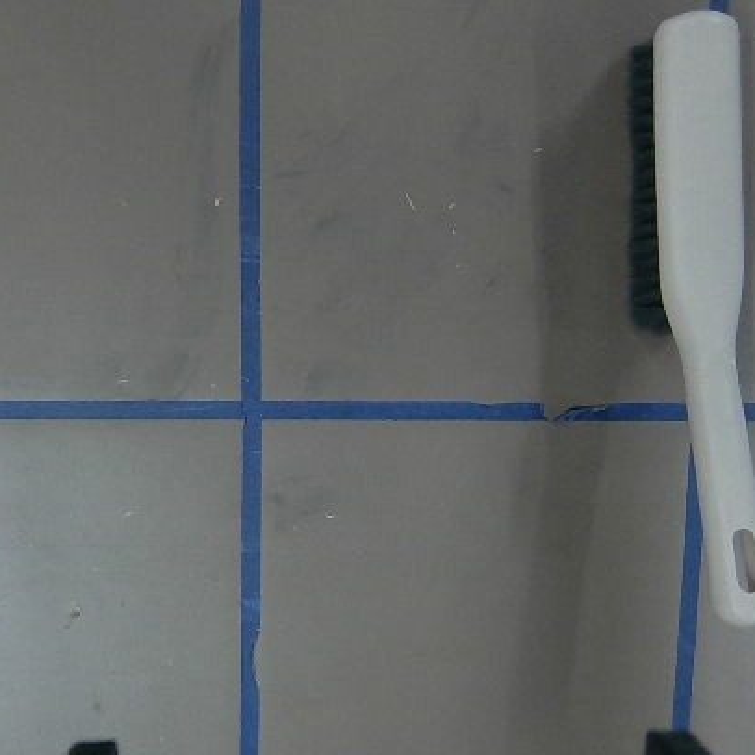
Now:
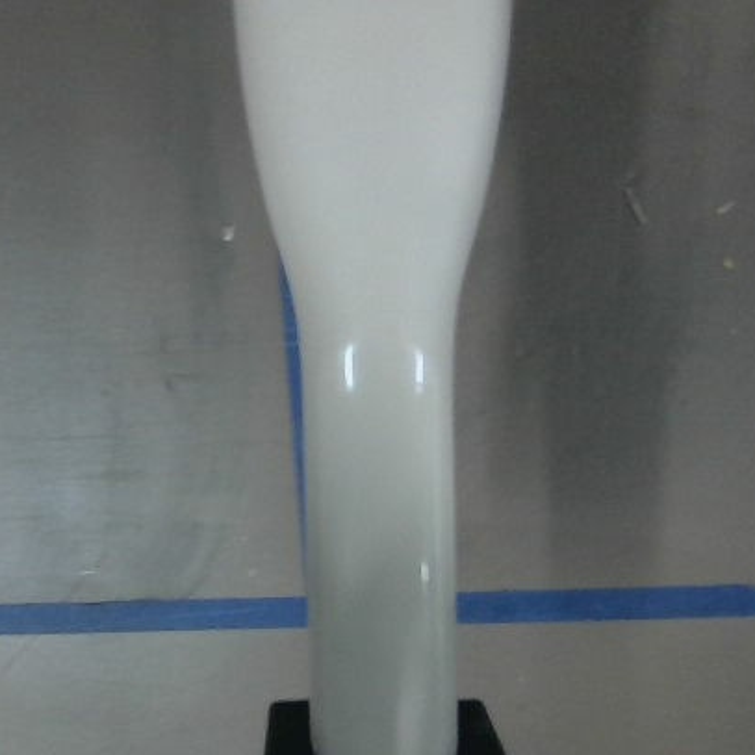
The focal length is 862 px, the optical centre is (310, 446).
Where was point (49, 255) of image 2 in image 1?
[123, 206]
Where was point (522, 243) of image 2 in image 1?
[357, 216]
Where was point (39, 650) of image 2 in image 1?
[88, 429]
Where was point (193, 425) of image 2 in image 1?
[188, 300]
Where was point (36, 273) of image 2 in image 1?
[115, 215]
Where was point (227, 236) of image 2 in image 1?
[214, 203]
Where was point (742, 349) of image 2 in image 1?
[463, 275]
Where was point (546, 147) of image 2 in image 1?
[368, 172]
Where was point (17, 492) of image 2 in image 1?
[88, 333]
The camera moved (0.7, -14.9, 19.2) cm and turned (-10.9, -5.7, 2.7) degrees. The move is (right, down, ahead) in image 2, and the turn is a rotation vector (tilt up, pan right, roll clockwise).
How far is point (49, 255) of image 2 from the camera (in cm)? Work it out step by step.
Match in image 1: (123, 206)
Lens distortion: small
With the camera's turn undone = (123, 206) rotated by (10.9, 5.7, -2.7) degrees = (185, 31)
Shift in y = 31 - 255 = -224 px
Pixels from centre = 31 - 446 = -415 px
Depth = (focal length * move down - pixels from centre * move ahead) / shift = (862 * (-14.9) - (-415) * 19.2) / (-224) = (-12843.8 - (-7968)) / (-224) = -4875.8 / (-224) = 21.8 cm
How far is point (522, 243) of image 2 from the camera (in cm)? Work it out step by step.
Match in image 1: (357, 216)
Lens distortion: small
With the camera's turn undone = (357, 216) rotated by (10.9, 5.7, -2.7) degrees = (435, 21)
Shift in y = 21 - 243 = -222 px
Pixels from centre = 21 - 446 = -425 px
Depth = (focal length * move down - pixels from centre * move ahead) / shift = (862 * (-14.9) - (-425) * 19.2) / (-222) = (-12843.8 - (-8160)) / (-222) = -4683.8 / (-222) = 21.1 cm
